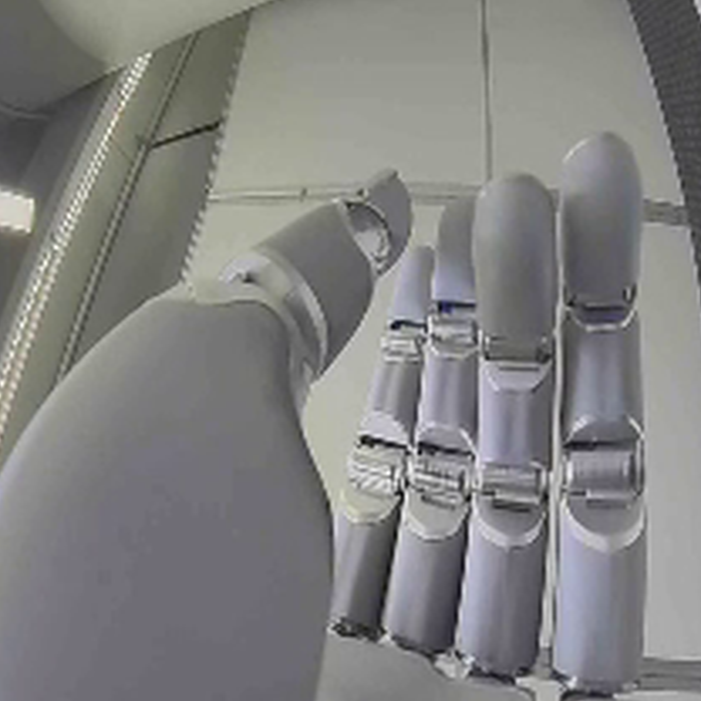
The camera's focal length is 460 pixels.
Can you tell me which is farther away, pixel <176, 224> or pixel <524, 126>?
pixel <176, 224>
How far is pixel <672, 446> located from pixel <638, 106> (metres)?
0.78
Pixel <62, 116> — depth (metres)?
1.71
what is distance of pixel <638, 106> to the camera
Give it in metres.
1.14
